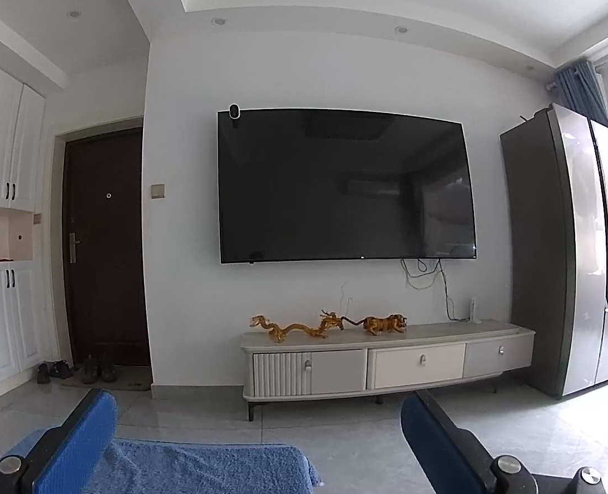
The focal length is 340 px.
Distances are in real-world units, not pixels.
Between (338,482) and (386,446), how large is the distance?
35.2 centimetres

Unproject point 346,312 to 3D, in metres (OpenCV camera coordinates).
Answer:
(0.246, 0.369, 1.932)

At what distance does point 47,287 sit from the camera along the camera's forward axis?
7.010 ft

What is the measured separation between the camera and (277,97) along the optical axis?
1.97m

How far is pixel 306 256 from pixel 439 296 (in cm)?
88.4

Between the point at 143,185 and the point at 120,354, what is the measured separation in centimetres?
139.9

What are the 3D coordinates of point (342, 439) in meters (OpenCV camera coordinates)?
(0.201, 0.876, 1.400)

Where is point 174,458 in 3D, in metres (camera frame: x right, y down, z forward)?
(-0.233, 0.388, 0.510)

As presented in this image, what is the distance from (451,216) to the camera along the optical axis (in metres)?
2.00

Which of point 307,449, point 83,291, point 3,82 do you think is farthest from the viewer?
point 83,291

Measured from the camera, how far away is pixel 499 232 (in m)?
2.10

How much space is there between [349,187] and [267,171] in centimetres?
46.6

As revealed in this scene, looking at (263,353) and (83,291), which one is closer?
(263,353)

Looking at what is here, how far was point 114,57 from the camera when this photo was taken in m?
2.15

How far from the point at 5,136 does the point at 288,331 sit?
2.45 m

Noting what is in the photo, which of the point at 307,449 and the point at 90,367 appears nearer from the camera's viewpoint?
the point at 307,449

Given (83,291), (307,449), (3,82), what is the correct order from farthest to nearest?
(83,291) → (3,82) → (307,449)

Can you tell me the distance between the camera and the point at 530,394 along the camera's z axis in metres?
1.68

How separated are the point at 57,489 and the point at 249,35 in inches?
96.61

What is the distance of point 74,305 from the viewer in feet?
7.69

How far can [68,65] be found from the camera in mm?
2027

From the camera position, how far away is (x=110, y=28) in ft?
5.80

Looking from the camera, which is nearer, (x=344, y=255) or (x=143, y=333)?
(x=344, y=255)
